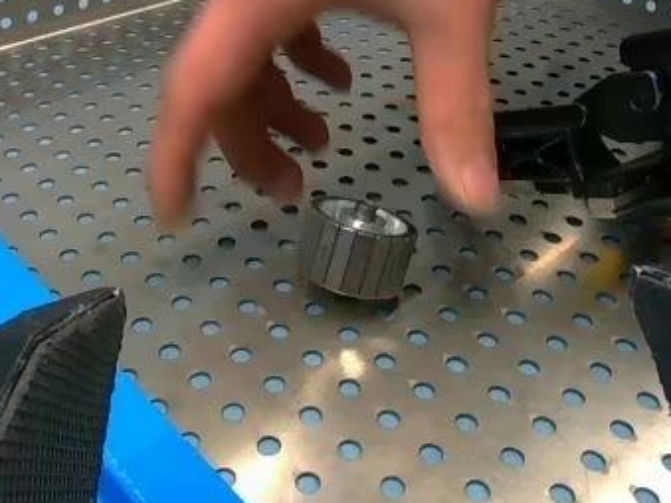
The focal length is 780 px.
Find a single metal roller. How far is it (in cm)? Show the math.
Position in the image: (355, 246)
Edges: (302, 241), (412, 257)
Size in the image = sqrt((412 - 302)^2 + (257 - 241)^2) = 111 px
True size ≈ 3.7 cm
Depth = focal length * true size / size in the image = 780 * 3.7 / 111 = 26.0 cm
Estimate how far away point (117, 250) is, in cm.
28.5
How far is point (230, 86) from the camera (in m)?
0.22
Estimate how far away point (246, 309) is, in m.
0.26
